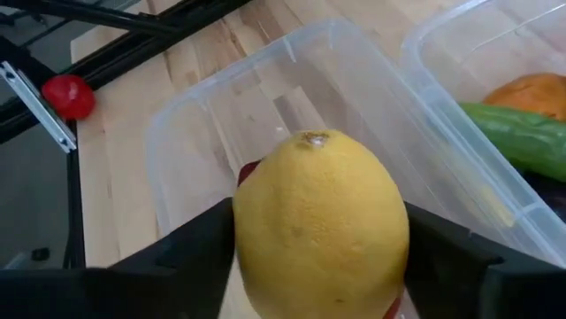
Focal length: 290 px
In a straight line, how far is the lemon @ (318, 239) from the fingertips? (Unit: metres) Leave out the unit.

0.034

